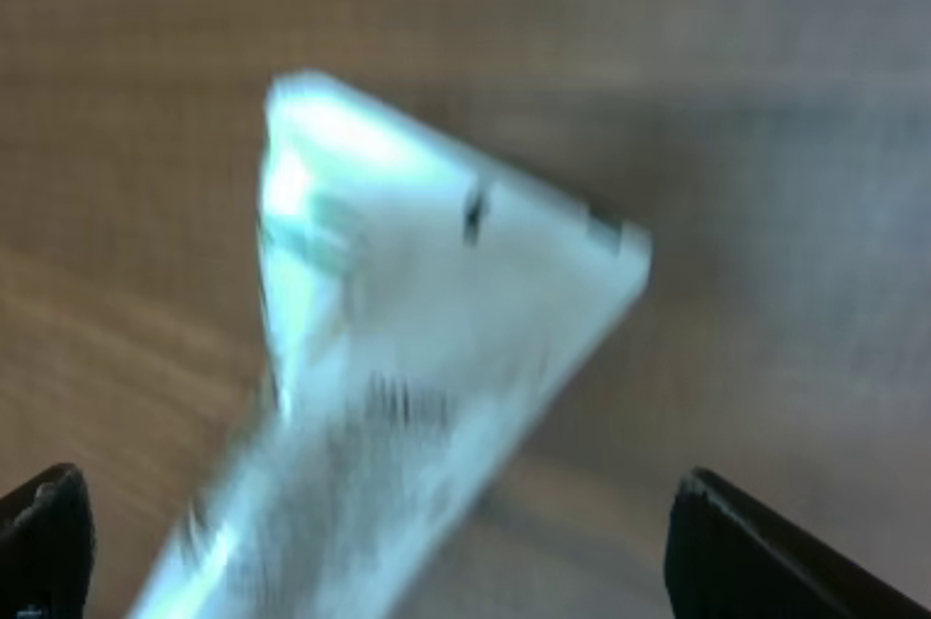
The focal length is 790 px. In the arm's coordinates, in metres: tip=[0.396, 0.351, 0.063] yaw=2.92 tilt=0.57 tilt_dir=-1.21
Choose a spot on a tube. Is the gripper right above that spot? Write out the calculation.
Tube: pixel (400, 381)
Spot straight below the gripper: (483, 411)
Error right in the image ≈ -0.015 m
Error up in the image ≈ 0.005 m
Image right, in the arm's axes = (cos(yaw), sin(yaw)) = (cos(2.92), sin(2.92)) = (-0.976, 0.220)
Image up, in the arm's axes = (-sin(yaw), cos(yaw)) = (-0.220, -0.976)
Move = error right * image right + error up * image up = -0.015 * (-0.976, 0.220) + 0.005 * (-0.220, -0.976) = (0.014, -0.008) m
Target = tip + move = (0.396, 0.351) + (0.014, -0.008) = (0.410, 0.343) m
Length of the move = sqrt(0.014^2 + (-0.008)^2) = 0.016 m
Lined up (within 0.02 m)? 0.016 < 0.02, so yes
